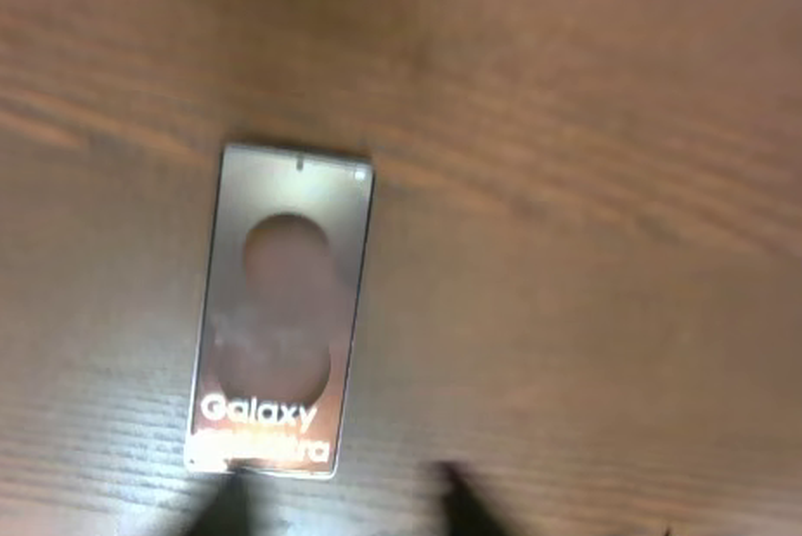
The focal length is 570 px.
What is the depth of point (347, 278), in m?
0.290
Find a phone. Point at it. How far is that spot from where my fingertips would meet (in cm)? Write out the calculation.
Where the fingertips would meet: at (355, 491), depth ≈ 9.5 cm
Phone: at (293, 207), depth ≈ 27.7 cm
Ahead = object depth - fingertip depth = 27.7 - 9.5 = 18.2 cm
Right of the fingertips ≈ -3.2 cm
Down from the fingertips ≈ -7.5 cm
Total distance = √(ahead² + right² + down²) = √(18.2² + (-3.2)² + (-7.5)²) = 19.9 cm
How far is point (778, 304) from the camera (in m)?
0.356
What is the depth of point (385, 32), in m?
0.286
